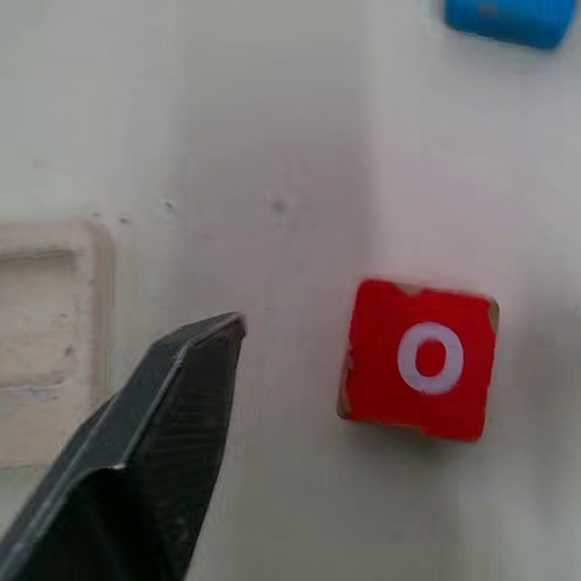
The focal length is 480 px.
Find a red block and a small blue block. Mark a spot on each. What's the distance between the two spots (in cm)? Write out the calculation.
Red block: pixel (419, 362), depth ≈ 9.8 cm
Small blue block: pixel (531, 23), depth ≈ 11.5 cm
Offset across the image ≈ 8.5 cm
Depth offset = 11.5 - 9.8 = 1.7 cm
Distance = sqrt(offset across the image^2 + depth offset^2) = sqrt(8.5^2 + 1.7^2) = 8.7 cm
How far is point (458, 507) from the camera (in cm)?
10.4
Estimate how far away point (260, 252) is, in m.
0.116
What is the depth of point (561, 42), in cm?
11.5
